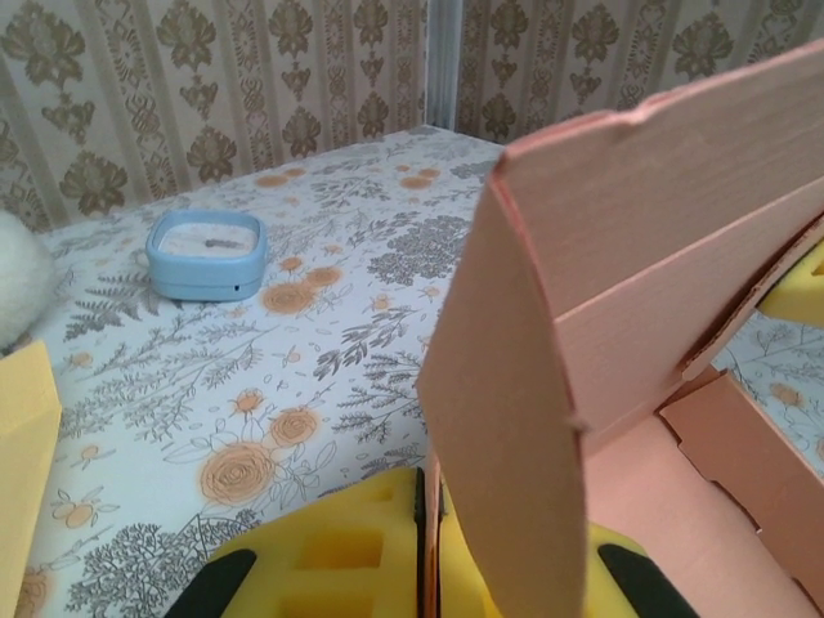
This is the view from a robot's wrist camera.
Operator: Dragging the paper box at 634,232 to the right in the image: toward the centre or away from the centre?
Robot: away from the centre
Operator: A crop window starts centred on the image; to move it farther from the alarm clock at 204,254, should it slide left or right?
Robot: right
